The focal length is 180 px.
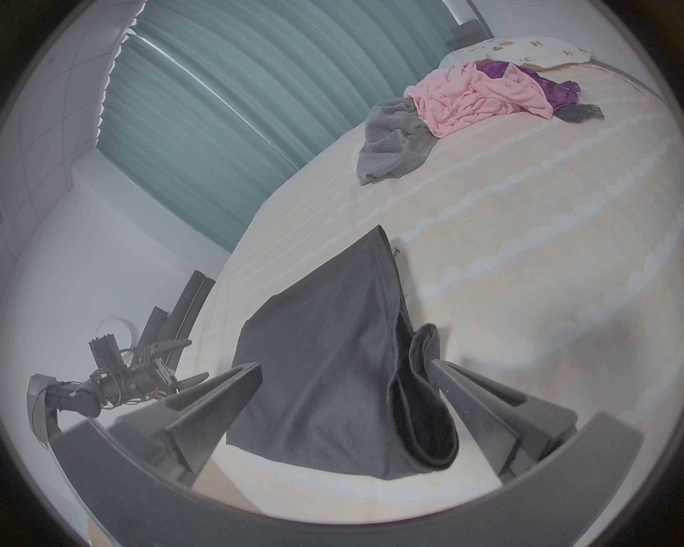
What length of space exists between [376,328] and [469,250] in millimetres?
108

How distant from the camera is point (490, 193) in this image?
0.508 ft

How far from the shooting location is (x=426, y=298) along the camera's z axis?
0.151 m

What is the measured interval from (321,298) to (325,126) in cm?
150.0

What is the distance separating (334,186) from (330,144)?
116.2 centimetres

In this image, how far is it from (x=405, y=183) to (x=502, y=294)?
0.217 metres

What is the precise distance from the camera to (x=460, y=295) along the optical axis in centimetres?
13.2

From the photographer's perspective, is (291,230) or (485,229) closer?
(485,229)

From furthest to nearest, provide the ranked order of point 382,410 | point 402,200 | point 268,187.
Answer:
point 268,187, point 402,200, point 382,410

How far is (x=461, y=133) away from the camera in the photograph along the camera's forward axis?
0.799ft

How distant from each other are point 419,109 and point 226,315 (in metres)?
0.680

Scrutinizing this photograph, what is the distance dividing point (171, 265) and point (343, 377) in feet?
9.405

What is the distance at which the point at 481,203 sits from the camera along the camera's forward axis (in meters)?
0.157

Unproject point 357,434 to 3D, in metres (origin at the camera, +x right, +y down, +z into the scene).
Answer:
(0.011, 0.117, 0.108)

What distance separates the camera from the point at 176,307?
166.3cm

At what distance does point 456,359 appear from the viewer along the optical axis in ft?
0.360

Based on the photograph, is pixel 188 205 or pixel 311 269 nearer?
pixel 311 269

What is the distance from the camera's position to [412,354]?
11.3cm

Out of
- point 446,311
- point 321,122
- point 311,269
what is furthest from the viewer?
point 321,122

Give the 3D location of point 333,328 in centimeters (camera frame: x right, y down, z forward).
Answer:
(-0.8, 5.5, 18.0)

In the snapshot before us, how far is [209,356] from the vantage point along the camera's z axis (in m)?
0.414

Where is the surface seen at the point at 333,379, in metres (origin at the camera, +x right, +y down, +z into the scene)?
(-0.008, 0.092, 0.148)

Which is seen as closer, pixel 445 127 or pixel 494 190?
pixel 494 190
